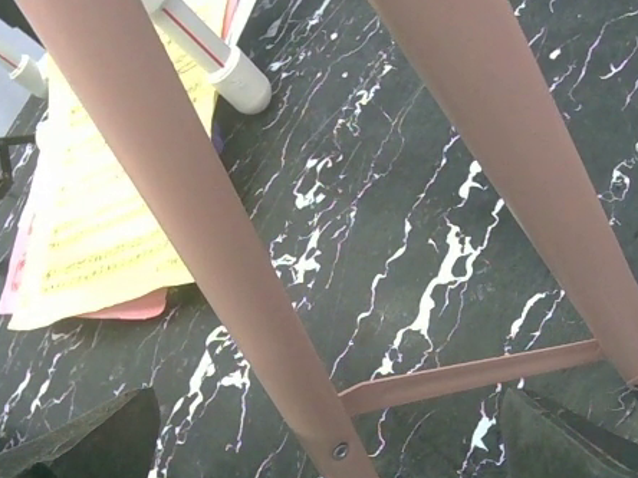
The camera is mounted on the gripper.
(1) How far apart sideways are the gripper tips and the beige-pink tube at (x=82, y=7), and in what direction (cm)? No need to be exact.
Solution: Left by 3 cm.
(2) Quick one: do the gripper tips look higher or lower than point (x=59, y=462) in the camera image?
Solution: Higher.
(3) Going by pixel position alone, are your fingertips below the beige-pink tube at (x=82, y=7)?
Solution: Yes.
